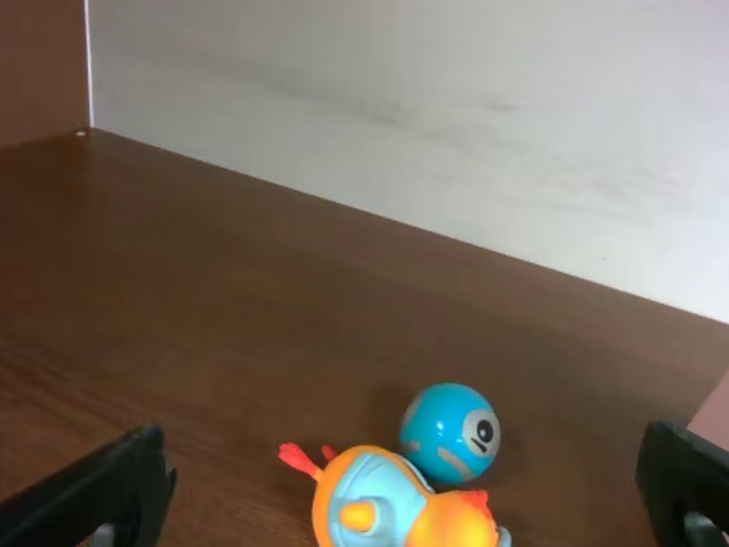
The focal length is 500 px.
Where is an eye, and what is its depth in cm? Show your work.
Location: (480, 424)
Edges: (482, 409), (482, 456)
Span in pixels = 456 − 409 = 47 px
Real span ≈ 2.6 cm
Depth = focal length × real span / span in pixels = 500 × 2.6 / 47 = 27.7 cm
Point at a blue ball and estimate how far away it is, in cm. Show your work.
Location: (450, 424)
Edges: (415, 398), (486, 469)
Span in pixels = √((486 − 415)² + (469 − 398)²) = 100 px
Real span ≈ 5.6 cm
Depth = focal length × real span / span in pixels = 500 × 5.6 / 100 = 28.0 cm
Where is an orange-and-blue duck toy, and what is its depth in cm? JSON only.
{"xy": [380, 509], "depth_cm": 22.2}
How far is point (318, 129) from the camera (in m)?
0.610
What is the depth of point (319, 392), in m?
0.347
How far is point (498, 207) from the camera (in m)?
0.605
